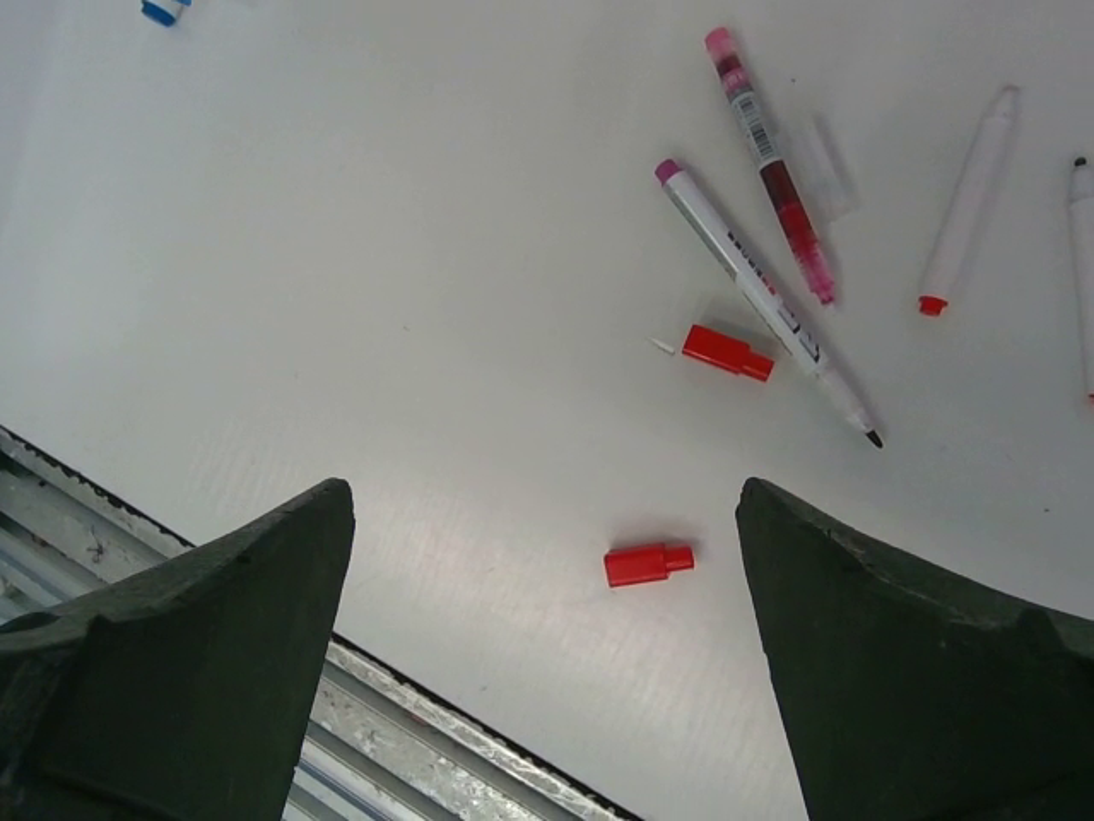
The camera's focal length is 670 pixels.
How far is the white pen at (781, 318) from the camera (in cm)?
25.5
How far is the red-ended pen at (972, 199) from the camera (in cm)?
23.6
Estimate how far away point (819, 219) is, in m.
0.25
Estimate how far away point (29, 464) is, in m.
0.36
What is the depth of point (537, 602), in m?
0.28
